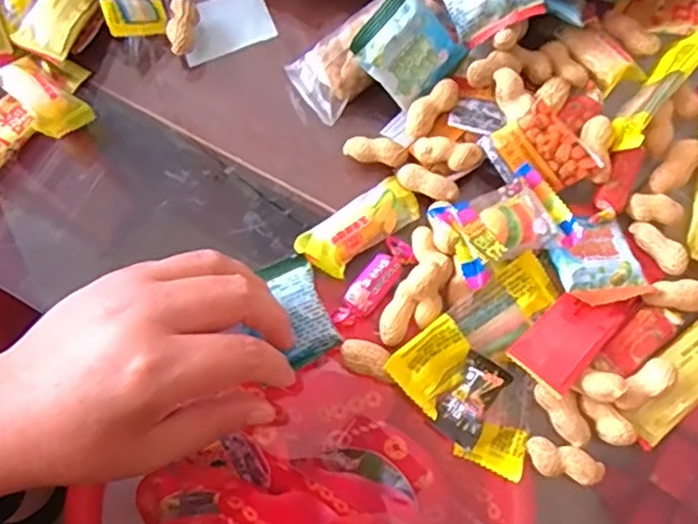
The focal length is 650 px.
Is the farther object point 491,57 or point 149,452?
point 491,57

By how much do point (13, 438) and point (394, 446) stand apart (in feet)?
1.071

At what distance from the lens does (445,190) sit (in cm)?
35.7

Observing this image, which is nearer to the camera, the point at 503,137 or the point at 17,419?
the point at 17,419

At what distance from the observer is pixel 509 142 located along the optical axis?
350mm

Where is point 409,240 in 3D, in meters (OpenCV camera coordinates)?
(0.033, -0.012, 0.358)

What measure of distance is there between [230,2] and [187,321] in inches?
9.08

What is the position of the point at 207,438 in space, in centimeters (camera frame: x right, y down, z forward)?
(-6.6, 8.2, 30.2)

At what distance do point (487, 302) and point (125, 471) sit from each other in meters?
0.192

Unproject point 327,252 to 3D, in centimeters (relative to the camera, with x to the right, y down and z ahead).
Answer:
(-1.1, -0.5, 35.0)

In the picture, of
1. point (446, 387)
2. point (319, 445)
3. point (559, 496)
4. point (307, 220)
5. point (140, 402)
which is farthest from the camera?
point (559, 496)

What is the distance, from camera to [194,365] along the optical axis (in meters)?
0.273

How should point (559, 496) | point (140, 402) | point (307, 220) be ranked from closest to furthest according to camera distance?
point (140, 402)
point (307, 220)
point (559, 496)

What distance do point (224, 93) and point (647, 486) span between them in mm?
619

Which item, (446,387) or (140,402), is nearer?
(140,402)

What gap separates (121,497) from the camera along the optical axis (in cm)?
61.5

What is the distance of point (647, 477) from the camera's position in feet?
2.342

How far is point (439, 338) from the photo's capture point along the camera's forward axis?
33.2 cm

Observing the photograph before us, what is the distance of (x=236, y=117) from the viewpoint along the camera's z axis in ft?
1.307

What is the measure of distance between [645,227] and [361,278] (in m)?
0.157

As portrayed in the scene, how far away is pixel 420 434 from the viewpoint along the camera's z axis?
1.785 feet

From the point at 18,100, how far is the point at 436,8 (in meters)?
0.253

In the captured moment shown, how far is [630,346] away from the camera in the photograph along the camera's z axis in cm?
33.1
